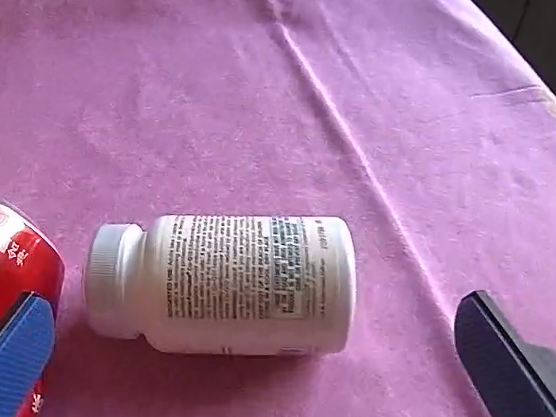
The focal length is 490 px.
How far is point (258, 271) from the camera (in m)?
0.137
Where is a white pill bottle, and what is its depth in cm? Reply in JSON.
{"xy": [224, 283], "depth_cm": 13.6}
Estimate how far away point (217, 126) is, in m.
0.246
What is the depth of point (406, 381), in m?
0.159
